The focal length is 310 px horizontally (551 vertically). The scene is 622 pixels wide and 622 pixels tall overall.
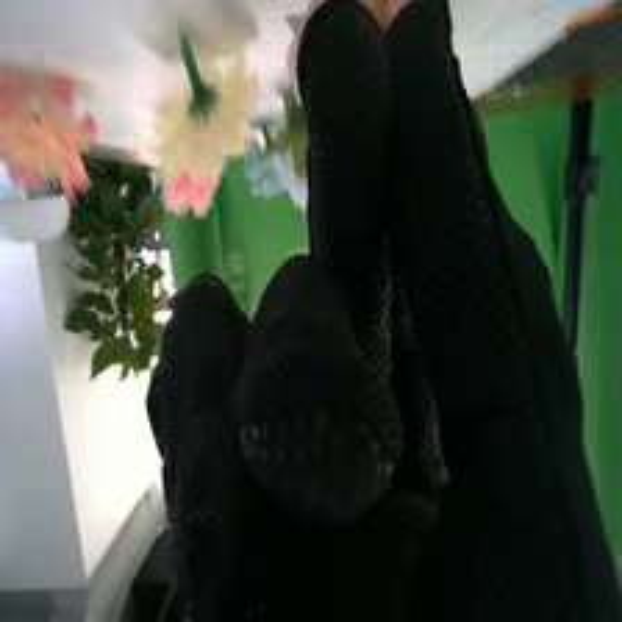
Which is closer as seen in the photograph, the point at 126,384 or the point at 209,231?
the point at 209,231

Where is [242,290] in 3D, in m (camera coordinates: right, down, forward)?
(-0.308, -0.046, 1.363)

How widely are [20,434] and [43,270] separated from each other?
754 mm

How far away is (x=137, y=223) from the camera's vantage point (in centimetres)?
263.4

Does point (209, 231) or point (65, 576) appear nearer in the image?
point (209, 231)

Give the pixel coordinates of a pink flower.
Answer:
(45,131)

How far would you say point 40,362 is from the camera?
2.34m

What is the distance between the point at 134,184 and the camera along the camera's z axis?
8.618ft

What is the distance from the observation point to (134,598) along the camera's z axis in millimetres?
3052

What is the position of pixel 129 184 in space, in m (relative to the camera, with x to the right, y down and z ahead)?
(-1.541, -0.583, 2.598)

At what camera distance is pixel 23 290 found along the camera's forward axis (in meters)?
2.28

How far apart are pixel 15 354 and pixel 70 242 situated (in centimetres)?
58.7

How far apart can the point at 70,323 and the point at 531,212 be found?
120.79 inches

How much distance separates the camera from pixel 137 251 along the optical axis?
2.71 metres

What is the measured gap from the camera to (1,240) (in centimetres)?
216.7

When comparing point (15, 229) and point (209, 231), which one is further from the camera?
point (15, 229)

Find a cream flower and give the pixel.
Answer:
(215, 131)

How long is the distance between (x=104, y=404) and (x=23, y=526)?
718mm

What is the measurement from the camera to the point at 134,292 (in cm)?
269.7
